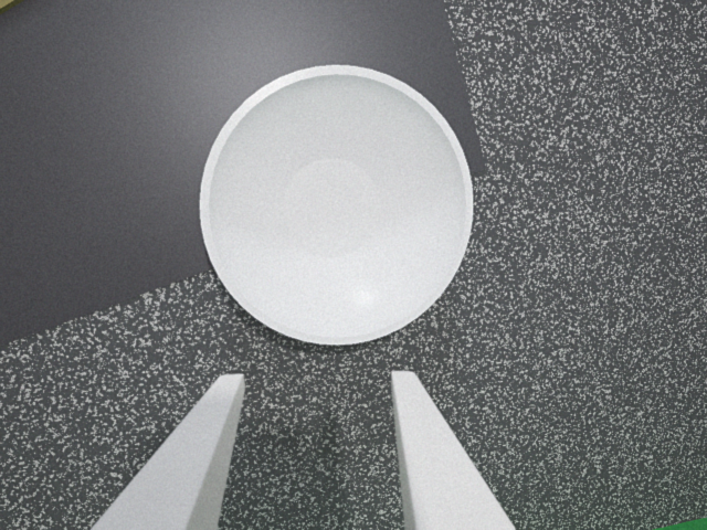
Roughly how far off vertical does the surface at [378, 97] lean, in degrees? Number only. 35
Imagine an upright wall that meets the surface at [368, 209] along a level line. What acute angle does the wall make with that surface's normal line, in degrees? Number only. 0
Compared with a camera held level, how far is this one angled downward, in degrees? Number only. 75
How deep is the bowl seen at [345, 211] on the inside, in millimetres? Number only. 43
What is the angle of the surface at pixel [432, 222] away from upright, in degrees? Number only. 46
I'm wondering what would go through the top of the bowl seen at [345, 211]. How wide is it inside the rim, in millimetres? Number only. 154
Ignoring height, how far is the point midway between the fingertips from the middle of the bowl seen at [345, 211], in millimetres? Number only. 55
